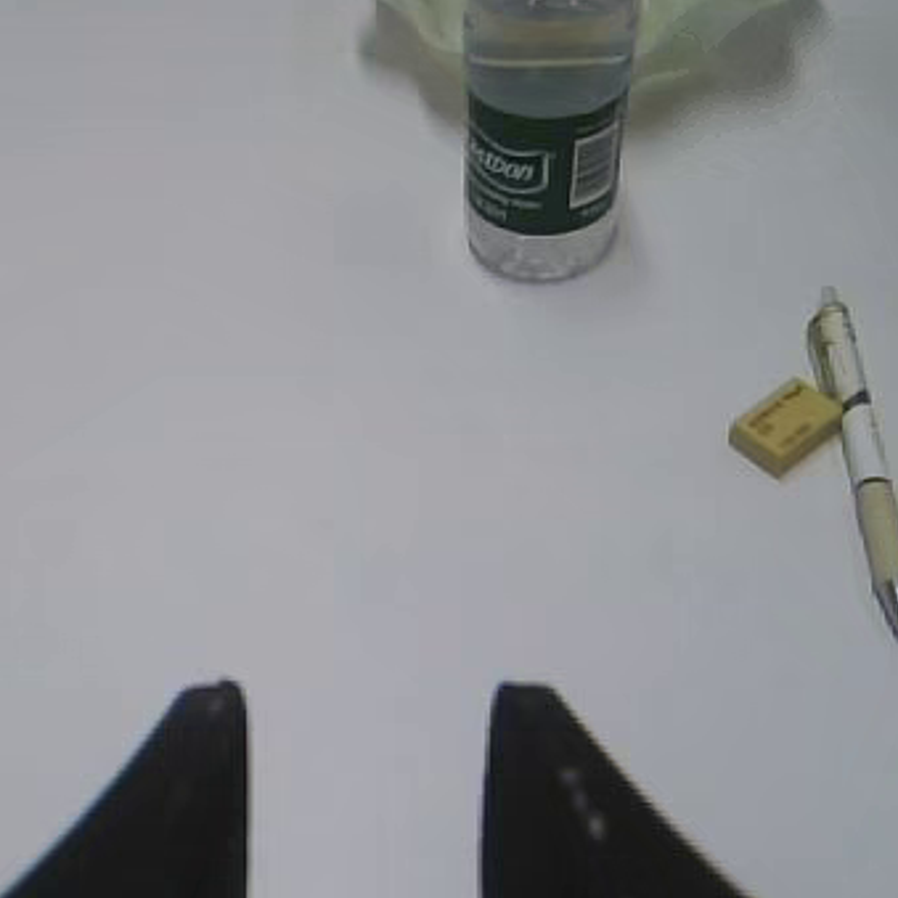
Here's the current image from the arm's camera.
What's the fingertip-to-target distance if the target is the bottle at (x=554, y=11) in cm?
36 cm

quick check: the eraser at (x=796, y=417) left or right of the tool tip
Right

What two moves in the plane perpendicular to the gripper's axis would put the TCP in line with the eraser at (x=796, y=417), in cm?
Right 15 cm / down 8 cm

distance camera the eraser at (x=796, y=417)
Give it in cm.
44 cm

